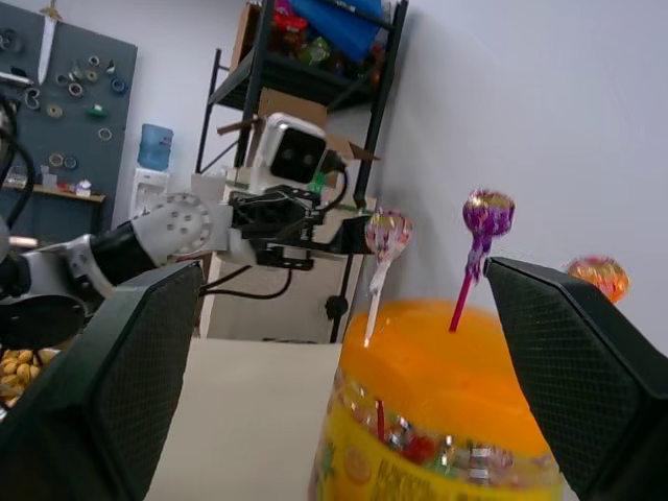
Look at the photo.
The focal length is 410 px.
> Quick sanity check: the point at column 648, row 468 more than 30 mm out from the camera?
yep
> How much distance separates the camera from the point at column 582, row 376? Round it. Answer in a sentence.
The point at column 582, row 376 sits 7 cm from the camera.
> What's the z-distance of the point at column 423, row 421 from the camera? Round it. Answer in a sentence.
Seen from the camera, the point at column 423, row 421 lies at a depth of 21 cm.
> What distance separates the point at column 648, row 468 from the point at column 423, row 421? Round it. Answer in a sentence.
As the crow flies, the point at column 648, row 468 to the point at column 423, row 421 is 17 cm.
